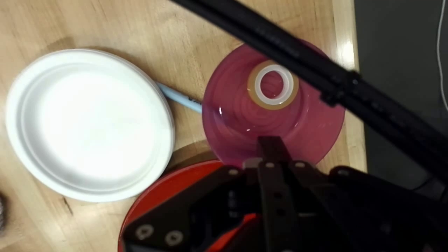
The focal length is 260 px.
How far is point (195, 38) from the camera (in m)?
0.242
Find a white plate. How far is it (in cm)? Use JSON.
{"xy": [89, 117], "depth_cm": 25.5}
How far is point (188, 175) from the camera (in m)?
0.260
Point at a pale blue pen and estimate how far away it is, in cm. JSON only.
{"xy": [172, 93], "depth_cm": 25.2}
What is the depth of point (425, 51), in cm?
112.8
